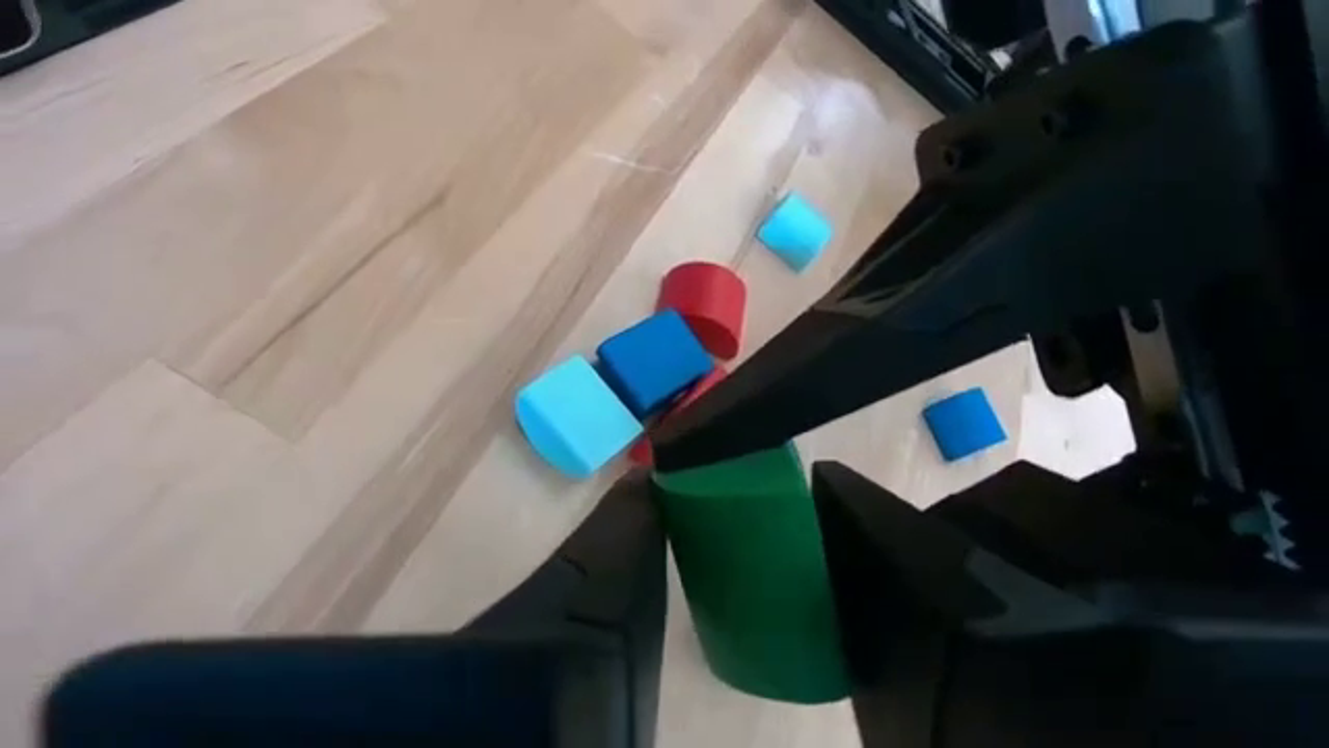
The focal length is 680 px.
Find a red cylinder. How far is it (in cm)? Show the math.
Location: (707, 310)
Edge pixels: (674, 266), (740, 341)
Size in pixels = sqrt((740 - 674)^2 + (341 - 266)^2) = 100 px
Real size: about 4.2 cm
Depth = focal length * real size / size in pixels = 680 * 4.2 / 100 = 28.6 cm
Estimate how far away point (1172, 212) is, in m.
0.080
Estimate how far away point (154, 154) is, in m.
0.216
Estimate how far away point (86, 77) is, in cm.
21.6
